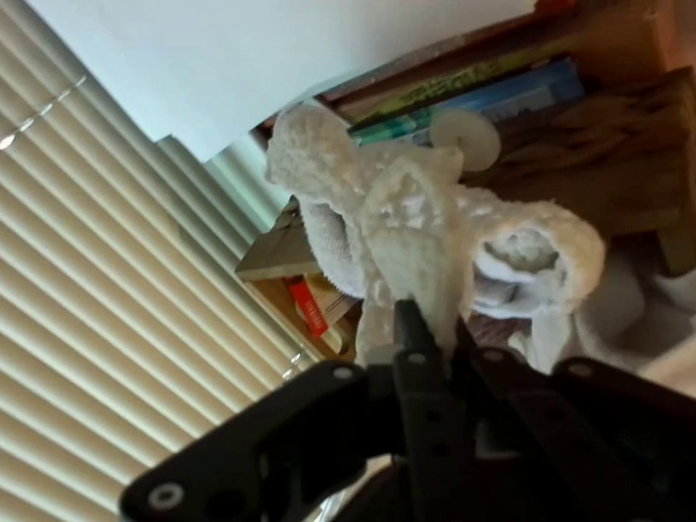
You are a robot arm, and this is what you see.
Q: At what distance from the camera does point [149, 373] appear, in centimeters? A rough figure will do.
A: It's 44 cm away.
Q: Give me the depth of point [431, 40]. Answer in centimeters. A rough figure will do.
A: I'd say 27 cm.
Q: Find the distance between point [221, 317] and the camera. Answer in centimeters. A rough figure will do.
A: Its depth is about 49 cm.
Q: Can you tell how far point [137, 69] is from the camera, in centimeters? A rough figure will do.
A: 37 cm from the camera.
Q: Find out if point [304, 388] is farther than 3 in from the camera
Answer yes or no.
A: Yes
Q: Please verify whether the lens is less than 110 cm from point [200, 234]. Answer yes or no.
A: Yes
